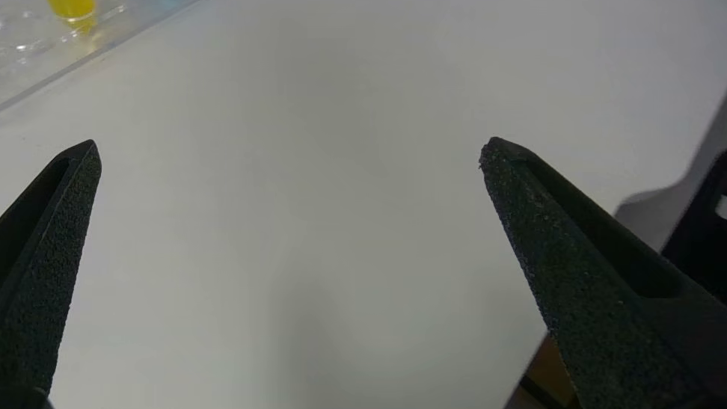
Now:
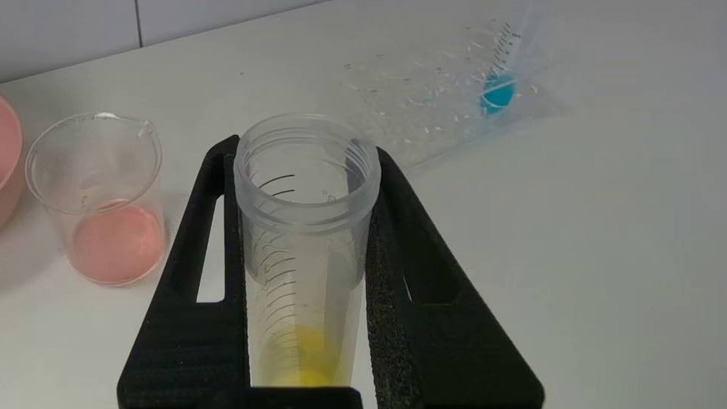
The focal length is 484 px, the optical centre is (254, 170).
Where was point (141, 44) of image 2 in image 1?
out of view
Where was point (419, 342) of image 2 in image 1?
on the gripper
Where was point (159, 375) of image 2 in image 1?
on the gripper
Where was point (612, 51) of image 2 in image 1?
out of view
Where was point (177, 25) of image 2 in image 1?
out of view
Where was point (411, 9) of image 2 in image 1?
out of view
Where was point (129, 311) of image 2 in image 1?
out of view
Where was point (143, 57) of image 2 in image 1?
out of view
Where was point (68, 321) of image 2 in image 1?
out of view
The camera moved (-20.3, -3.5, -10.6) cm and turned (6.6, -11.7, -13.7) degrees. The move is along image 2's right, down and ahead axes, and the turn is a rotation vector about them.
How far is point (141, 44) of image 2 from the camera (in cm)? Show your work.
Match in image 1: out of view, so can't triangulate
Depth by eye ≈ 52.7 cm
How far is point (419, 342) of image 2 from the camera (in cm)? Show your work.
Match in image 1: it moves with the camera, so can't triangulate
Depth by eye ≈ 7.1 cm
